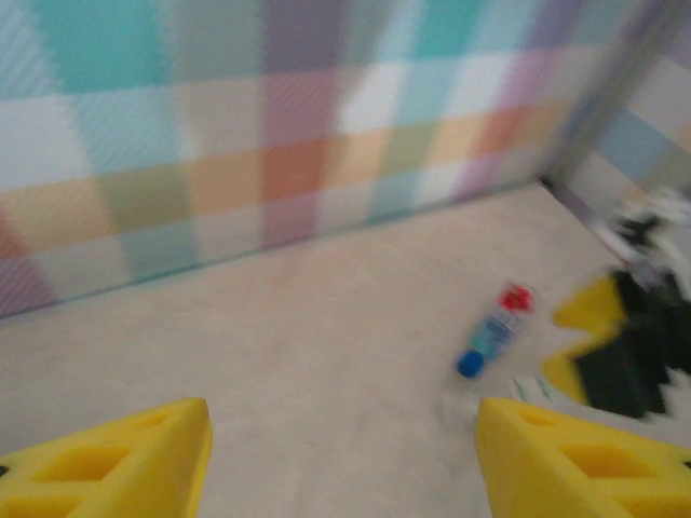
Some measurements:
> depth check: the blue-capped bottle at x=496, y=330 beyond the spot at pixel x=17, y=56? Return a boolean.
true
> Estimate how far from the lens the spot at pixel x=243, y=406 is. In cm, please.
Close to 46.4 cm.
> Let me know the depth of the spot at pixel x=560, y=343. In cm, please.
Roughly 58.0 cm.
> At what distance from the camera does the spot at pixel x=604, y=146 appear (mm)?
The camera is 754 mm from the spot at pixel x=604, y=146.
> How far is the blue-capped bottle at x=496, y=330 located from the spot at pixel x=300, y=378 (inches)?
Around 9.7 in.
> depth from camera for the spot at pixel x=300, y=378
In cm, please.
About 49.4 cm from the camera.
